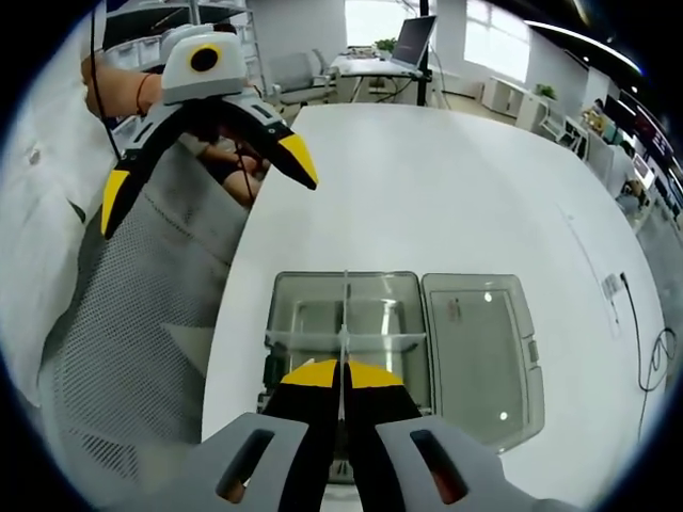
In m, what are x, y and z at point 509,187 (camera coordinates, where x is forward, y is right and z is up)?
(0.319, 0.310, 0.136)

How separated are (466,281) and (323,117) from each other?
53.1cm

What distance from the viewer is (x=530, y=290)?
0.204 m

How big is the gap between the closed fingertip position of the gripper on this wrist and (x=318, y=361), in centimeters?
6.6

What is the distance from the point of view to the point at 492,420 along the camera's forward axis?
11.8 centimetres

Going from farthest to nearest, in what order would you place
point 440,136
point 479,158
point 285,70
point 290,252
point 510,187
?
point 285,70 → point 440,136 → point 479,158 → point 510,187 → point 290,252

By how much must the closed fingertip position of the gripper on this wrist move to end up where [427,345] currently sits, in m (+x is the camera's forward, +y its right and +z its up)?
(0.023, 0.058, 0.000)

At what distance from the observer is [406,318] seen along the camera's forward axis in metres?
0.195

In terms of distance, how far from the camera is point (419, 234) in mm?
261

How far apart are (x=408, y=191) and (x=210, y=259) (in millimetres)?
284

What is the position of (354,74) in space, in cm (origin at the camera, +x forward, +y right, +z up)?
(51.8, 3.8, 57.4)

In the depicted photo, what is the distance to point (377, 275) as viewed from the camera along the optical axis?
0.590ft

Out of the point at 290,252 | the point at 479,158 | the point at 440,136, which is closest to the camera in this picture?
the point at 290,252

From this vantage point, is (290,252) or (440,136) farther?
(440,136)

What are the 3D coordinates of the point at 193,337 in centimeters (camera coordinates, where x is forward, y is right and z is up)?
(19.6, -16.1, -8.4)

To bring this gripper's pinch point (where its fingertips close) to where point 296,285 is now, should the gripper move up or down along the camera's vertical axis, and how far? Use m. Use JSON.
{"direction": "up", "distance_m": 0.041}

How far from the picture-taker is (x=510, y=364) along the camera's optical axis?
0.143 metres

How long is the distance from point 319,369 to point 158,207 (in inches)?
9.47

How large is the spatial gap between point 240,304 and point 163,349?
4.01 inches

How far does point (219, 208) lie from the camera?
0.261 metres

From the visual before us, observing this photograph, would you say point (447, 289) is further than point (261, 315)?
No

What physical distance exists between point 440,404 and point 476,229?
225mm

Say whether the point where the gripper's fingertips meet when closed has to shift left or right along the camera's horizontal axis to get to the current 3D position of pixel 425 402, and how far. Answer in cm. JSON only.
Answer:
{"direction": "right", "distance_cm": 5.5}

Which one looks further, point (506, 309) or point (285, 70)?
point (285, 70)

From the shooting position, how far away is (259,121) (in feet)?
0.500

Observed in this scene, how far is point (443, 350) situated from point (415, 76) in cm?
77.3

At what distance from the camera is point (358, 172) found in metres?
0.341
